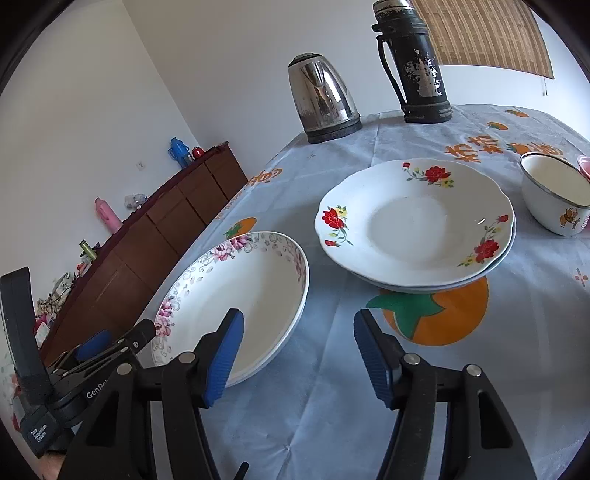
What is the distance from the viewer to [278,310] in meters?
0.187

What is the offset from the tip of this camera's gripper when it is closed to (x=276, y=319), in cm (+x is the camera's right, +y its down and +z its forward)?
(-1.8, 1.7, 5.1)

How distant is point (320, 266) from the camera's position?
21.4cm

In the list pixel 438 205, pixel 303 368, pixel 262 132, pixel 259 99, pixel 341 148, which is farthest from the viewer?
pixel 262 132

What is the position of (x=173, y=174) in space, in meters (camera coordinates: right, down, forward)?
(-1.367, -0.884, 2.135)

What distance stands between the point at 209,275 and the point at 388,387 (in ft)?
0.772

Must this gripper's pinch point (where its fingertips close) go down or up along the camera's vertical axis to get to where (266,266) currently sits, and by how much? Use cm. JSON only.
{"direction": "up", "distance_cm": 2.4}

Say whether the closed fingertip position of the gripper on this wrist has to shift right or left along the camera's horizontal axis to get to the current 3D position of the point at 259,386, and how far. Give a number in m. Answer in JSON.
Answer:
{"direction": "left", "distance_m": 0.029}

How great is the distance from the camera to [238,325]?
0.354 ft

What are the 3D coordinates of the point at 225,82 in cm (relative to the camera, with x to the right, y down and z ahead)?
(-69.0, -165.8, 164.6)

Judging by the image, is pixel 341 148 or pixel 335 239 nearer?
pixel 335 239

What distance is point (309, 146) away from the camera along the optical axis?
54.6 cm

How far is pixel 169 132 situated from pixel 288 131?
1389 millimetres

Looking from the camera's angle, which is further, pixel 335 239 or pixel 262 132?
pixel 262 132

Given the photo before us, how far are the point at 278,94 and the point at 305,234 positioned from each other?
194.7 centimetres

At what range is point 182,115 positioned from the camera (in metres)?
2.084

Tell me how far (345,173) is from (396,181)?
12.7 cm

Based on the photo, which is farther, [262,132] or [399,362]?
[262,132]

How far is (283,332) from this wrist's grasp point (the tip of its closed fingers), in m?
0.018

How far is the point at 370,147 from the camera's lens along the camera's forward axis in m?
0.388

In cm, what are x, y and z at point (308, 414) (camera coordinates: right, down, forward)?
(0.7, 10.2, 11.9)

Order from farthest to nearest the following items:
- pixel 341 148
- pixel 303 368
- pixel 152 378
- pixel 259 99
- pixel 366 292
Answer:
pixel 259 99 > pixel 341 148 > pixel 366 292 > pixel 303 368 > pixel 152 378

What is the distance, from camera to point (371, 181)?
0.752ft

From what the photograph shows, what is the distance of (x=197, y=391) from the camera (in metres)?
0.062

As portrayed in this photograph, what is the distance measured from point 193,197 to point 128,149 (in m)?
0.937

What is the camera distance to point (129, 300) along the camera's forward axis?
1379 millimetres

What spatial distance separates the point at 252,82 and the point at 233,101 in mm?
302
